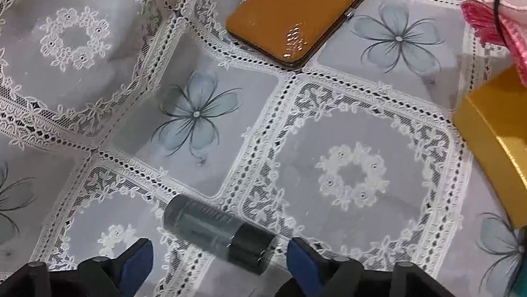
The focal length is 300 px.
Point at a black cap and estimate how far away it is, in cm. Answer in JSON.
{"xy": [252, 248], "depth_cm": 15.8}
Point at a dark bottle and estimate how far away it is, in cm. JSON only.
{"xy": [218, 232], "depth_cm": 16.7}
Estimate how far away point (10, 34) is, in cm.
12.3
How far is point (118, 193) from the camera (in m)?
0.225
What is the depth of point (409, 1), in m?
0.184
